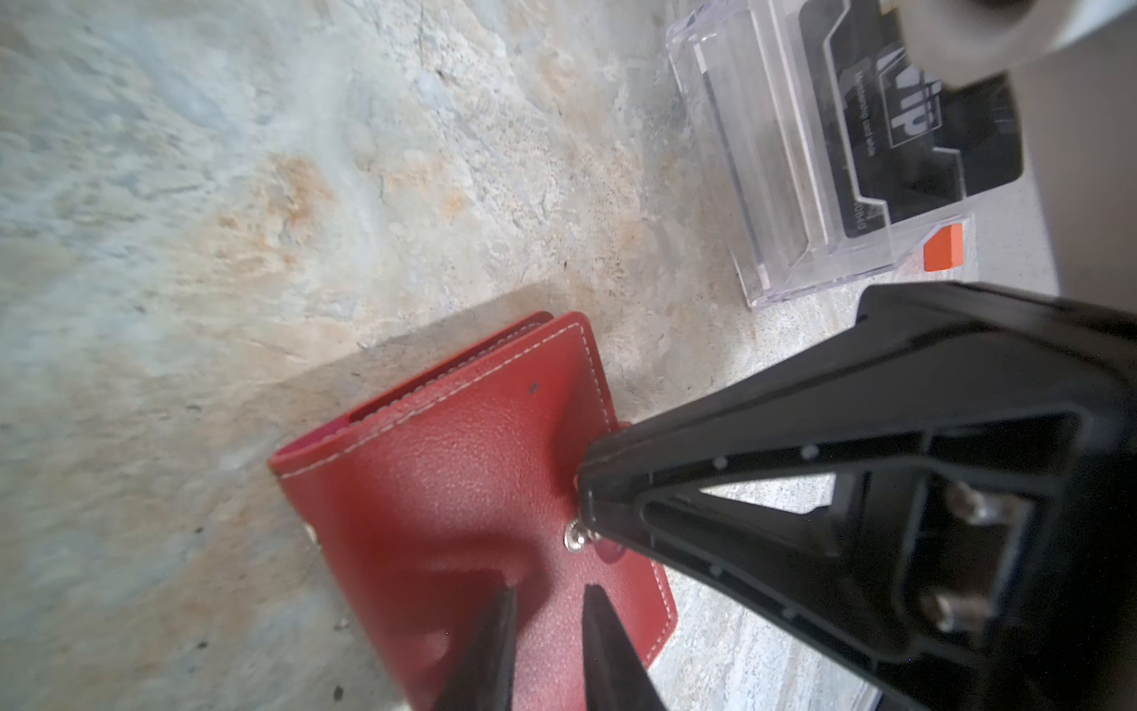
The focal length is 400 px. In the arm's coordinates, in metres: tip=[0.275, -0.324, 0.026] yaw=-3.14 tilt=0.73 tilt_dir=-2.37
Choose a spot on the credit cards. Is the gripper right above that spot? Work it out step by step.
Credit cards: at (911, 123)
Going straight down, the gripper lands at: (519, 585)
Offset right in the picture ≈ 0.141 m
Offset up in the picture ≈ 0.140 m
Picture right, in the arm's axes = (cos(yaw), sin(yaw)) = (cos(-3.14), sin(-3.14)) = (-1.000, -0.002)
Picture up, in the arm's axes = (-sin(yaw), cos(yaw)) = (0.002, -1.000)
Move = offset right × picture right + offset up × picture up = 0.141 × (-1.000, -0.002) + 0.140 × (0.002, -1.000) = (-0.141, -0.140) m
New position = tip + move = (0.275, -0.324) + (-0.141, -0.140) = (0.134, -0.464) m
Length of the move = √((-0.141)² + (-0.140)²) = 0.199 m
Lined up (within 0.02 m)? 0.199 ≥ 0.02, so no
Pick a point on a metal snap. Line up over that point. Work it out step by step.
Metal snap: at (575, 538)
Going straight down, the gripper lands at: (519, 585)
Offset right in the picture ≈ 0.018 m
Offset up in the picture ≈ 0.008 m
Picture right, in the arm's axes = (cos(yaw), sin(yaw)) = (cos(-3.14), sin(-3.14)) = (-1.000, -0.002)
Picture up, in the arm's axes = (-sin(yaw), cos(yaw)) = (0.002, -1.000)
Move = offset right × picture right + offset up × picture up = 0.018 × (-1.000, -0.002) + 0.008 × (0.002, -1.000) = (-0.018, -0.008) m
New position = tip + move = (0.275, -0.324) + (-0.018, -0.008) = (0.257, -0.332) m
Length of the move = √((-0.018)² + (-0.008)²) = 0.01970 m
Lined up already (within 0.02 m)? 0.01970 < 0.02, so yes
